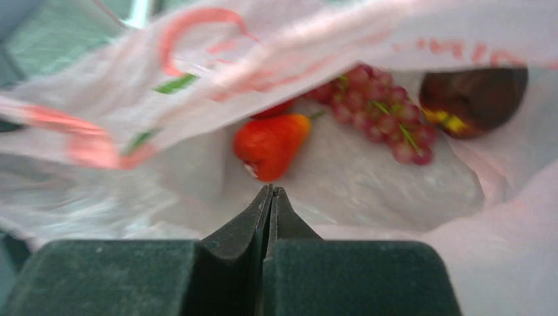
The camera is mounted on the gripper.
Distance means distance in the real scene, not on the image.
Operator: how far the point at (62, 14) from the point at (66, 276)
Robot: Roughly 0.594 meters.
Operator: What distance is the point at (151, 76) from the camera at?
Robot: Roughly 0.198 meters.
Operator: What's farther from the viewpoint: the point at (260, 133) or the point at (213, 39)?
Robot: The point at (260, 133).
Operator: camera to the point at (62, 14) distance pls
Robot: Roughly 0.457 meters.
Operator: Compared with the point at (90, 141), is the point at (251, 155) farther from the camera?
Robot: Yes.
